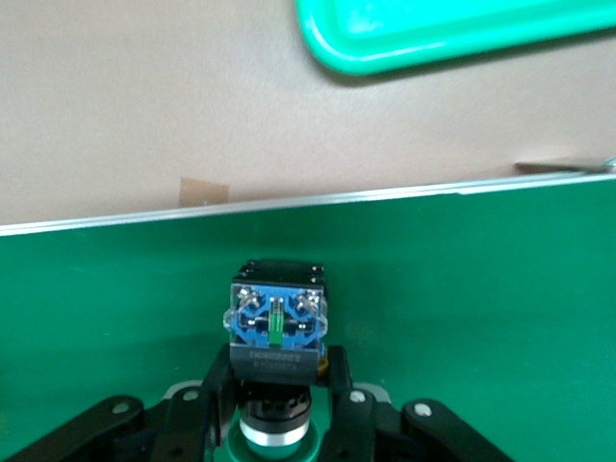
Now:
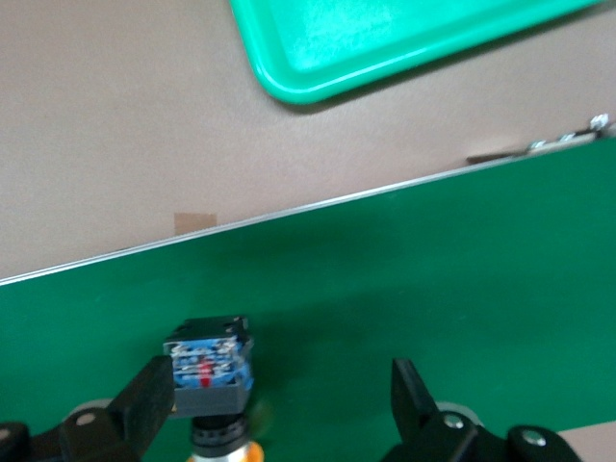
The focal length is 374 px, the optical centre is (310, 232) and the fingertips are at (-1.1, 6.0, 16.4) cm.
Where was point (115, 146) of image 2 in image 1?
[121, 89]
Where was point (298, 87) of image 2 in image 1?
[349, 53]
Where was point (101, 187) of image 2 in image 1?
[99, 135]
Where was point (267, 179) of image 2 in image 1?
[292, 154]
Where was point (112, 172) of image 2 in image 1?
[114, 119]
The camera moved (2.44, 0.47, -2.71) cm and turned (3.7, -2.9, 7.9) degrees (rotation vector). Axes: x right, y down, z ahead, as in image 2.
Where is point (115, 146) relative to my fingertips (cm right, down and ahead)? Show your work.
Match in image 1: (121, 89)
Lens distortion: small
Corrected for the turn = (121, 89) rotated by (-3.7, 2.9, -7.9) degrees = (132, 144)
Disparity in x = 132 - 115 = 17 px
Pixels from centre = 132 - 310 = -178 px
Depth = (focal length × move right - pixels from centre × move ahead) / disparity = (374 × 2.44 - (-178) × (-2.71)) / 17 = (912.56 - 482.38) / 17 = 430.18 / 17 = 25.3 cm
Right of the camera ≈ -13.3 cm
Down from the camera ≈ -5.9 cm
From the fingertips = (right, down, depth) - fingertips = (-13.3, -5.9, 25.3) - (-1.1, 6.0, 16.4) = (-12.2, -11.9, 8.9) cm
Between the fingers? no
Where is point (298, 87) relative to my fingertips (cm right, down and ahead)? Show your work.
Match in image 1: (349, 53)
Lens distortion: small
Corrected for the turn = (349, 53) rotated by (-3.7, 2.9, -7.9) degrees = (344, 76)
Disparity in x = 344 - 298 = 46 px
Pixels from centre = 344 - 310 = 34 px
Depth = (focal length × move right - pixels from centre × move ahead) / disparity = (374 × 2.44 - 34 × (-2.71)) / 46 = (912.56 - (-92.14)) / 46 = 1004.7 / 46 = 21.8 cm
Right of the camera = (x - centre x) × depth / focal length = (298 - 310) × 21.8 / 374 = -0.7 cm
Down from the camera = (y - centre y) × depth / focal length = (87 - 232) × 21.8 / 374 = -8.5 cm
From the fingertips = (right, down, depth) - fingertips = (-0.7, -8.5, 21.8) - (-1.1, 6.0, 16.4) = (0.4, -14.5, 5.4) cm
Between the fingers? no
